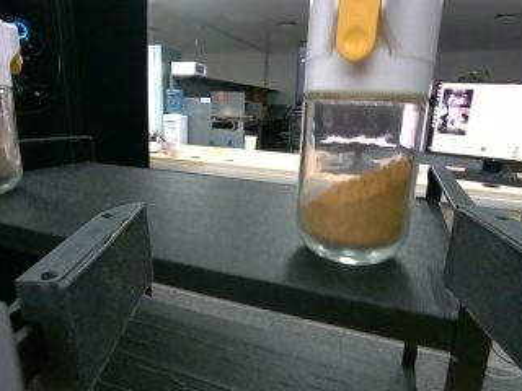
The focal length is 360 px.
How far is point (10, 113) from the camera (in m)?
0.259
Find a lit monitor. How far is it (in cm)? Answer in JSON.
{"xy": [511, 123], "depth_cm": 166.7}
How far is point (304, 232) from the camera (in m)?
0.168
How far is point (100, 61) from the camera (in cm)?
125.7
